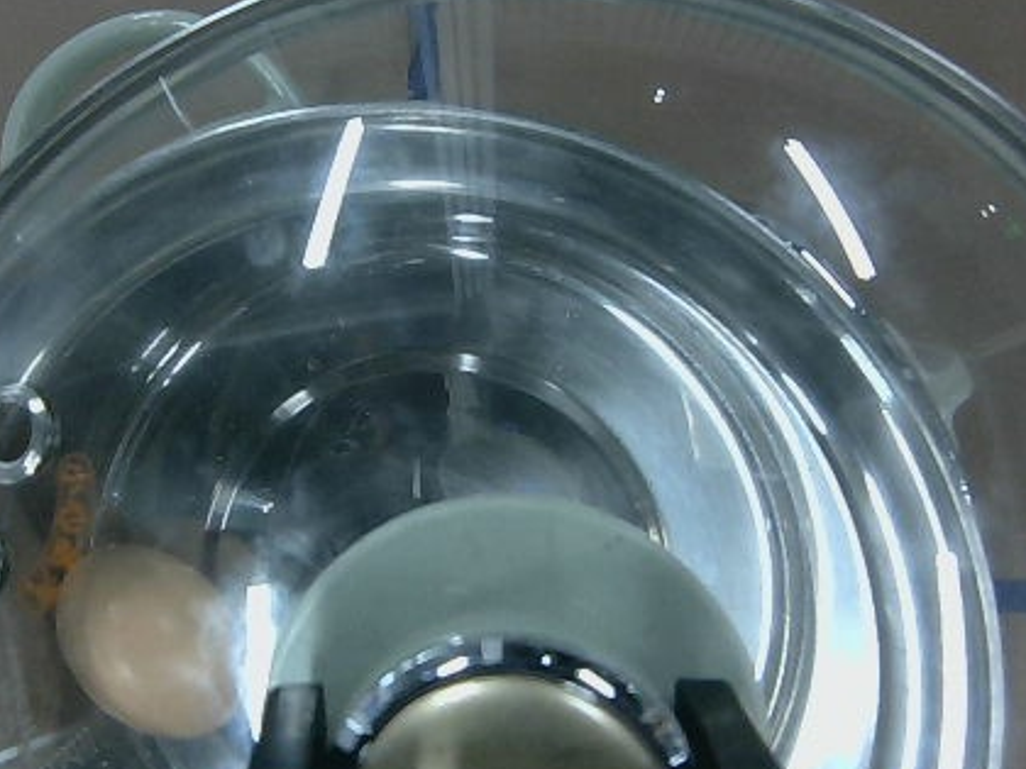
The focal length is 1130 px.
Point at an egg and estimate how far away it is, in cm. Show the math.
Location: (145, 631)
Edges: (146, 548), (146, 731)
Size in pixels = 731 - 548 = 183 px
Real size ≈ 3.9 cm
Distance from the camera = focal length * real size / size in pixels = 1130 * 3.9 / 183 = 24.1 cm
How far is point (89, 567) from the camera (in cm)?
23.8
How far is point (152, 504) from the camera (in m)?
0.255
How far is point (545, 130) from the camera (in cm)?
22.4
